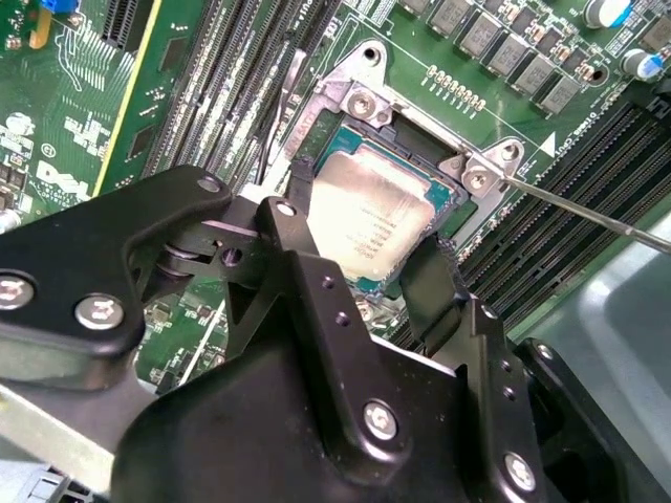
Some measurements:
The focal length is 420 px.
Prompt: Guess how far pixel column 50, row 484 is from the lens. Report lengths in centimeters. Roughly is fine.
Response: I'd say 21 centimeters.

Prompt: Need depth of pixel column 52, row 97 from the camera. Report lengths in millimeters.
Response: 139 millimeters or so.

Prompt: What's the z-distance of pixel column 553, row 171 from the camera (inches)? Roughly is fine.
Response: Pixel column 553, row 171 sits about 6 inches away.

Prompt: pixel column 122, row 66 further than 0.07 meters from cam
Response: yep

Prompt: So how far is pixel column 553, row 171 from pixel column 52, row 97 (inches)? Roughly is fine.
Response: About 7 inches apart.

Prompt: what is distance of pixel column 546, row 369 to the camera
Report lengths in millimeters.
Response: 106 millimeters from the camera.

